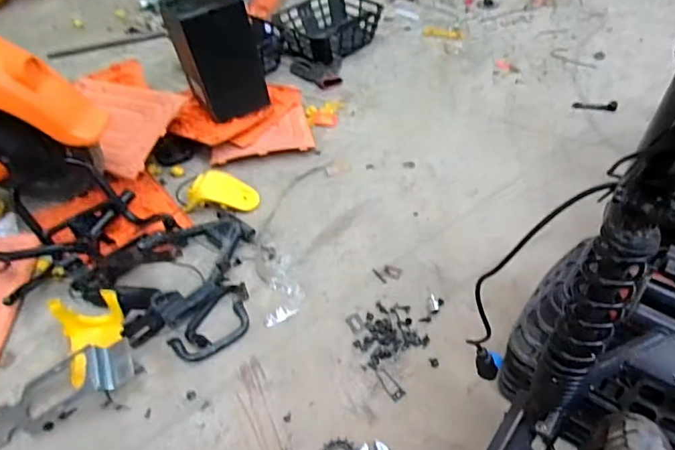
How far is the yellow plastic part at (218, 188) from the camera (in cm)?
111.5
